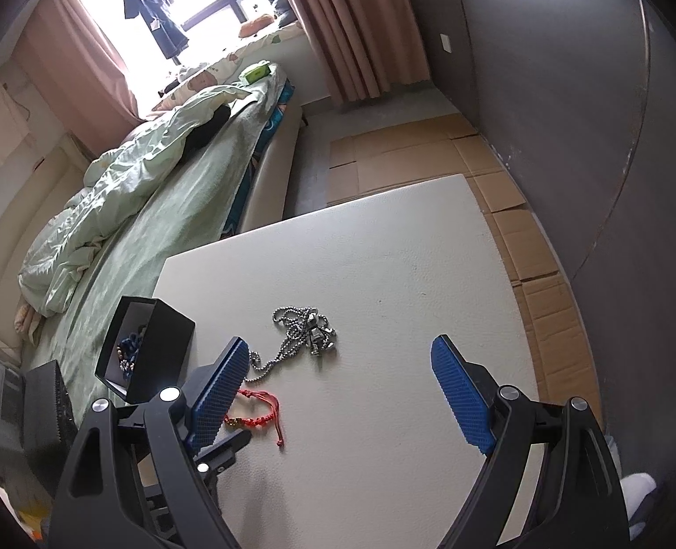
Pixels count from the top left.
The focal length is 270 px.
Q1. What's the distance to the table @ (405,258) from the camera position? I need it in cm.
A1. 22.5 centimetres

Q2. Which sits in front relative to the camera, the spot at (376,161) or the spot at (305,365)?
A2. The spot at (305,365)

Q3. Pick the farther one: the spot at (162,126) or the spot at (400,111).
A3. The spot at (400,111)

Q4. i need the depth for the spot at (457,108)
I need it in cm.
A4. 106.4 centimetres

Q5. Who is nearer to the camera, the spot at (220,53) or the spot at (507,434)?
A5. The spot at (507,434)

